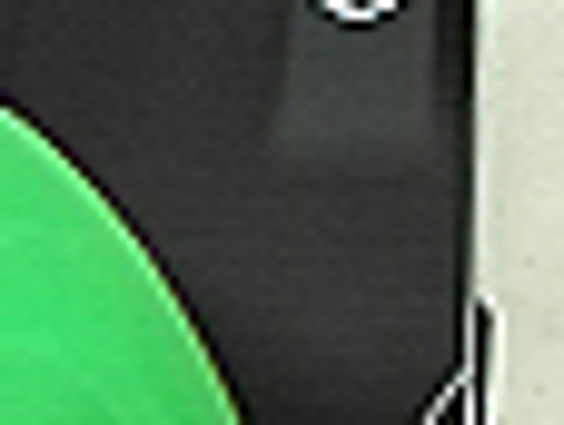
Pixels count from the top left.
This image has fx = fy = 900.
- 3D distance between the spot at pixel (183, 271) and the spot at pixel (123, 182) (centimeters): 5.5
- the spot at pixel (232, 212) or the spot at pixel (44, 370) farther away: spot at pixel (232, 212)
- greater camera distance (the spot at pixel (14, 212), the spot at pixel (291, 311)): spot at pixel (291, 311)
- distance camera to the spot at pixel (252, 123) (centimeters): 44.4
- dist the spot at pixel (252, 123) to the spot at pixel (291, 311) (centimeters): 9.5
